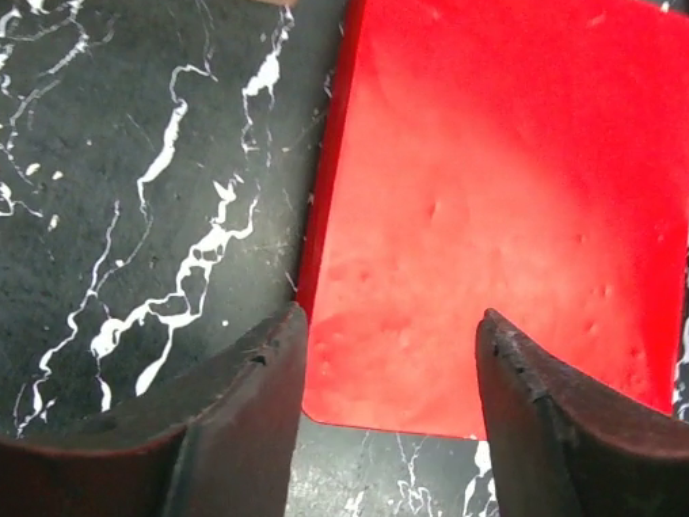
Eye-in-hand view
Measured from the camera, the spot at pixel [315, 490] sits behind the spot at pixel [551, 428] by 24.3 cm.
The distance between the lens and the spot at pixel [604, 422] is 7.3 cm.
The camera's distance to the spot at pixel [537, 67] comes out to 29.4 cm.
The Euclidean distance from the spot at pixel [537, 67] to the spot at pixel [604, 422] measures 26.0 cm.
